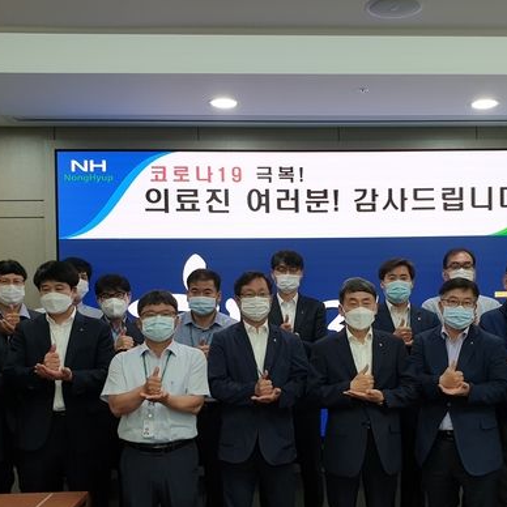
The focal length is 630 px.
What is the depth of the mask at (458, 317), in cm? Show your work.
Edge pixels: (442, 317), (474, 317)
Physical span ≈ 15.9 cm
Span in pixels = 474 − 442 = 32 px
Distance from the camera = focal length × physical span ÷ span in pixels = 630 × 15.9 ÷ 32 = 313.0 cm
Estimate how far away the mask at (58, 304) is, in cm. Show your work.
Edge pixels: (40, 302), (72, 302)
Physical span ≈ 16.6 cm
Span in pixels = 72 − 40 = 32 px
Distance from the camera = focal length × physical span ÷ span in pixels = 630 × 16.6 ÷ 32 = 326.8 cm
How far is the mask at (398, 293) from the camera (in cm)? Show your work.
Edge pixels: (384, 291), (411, 291)
Physical span ≈ 14.9 cm
Span in pixels = 411 − 384 = 27 px
Distance from the camera = focal length × physical span ÷ span in pixels = 630 × 14.9 ÷ 27 = 347.7 cm
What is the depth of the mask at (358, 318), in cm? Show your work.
Edge pixels: (344, 318), (374, 318)
Physical span ≈ 14.7 cm
Span in pixels = 374 − 344 = 30 px
Distance from the camera = focal length × physical span ÷ span in pixels = 630 × 14.7 ÷ 30 = 308.7 cm
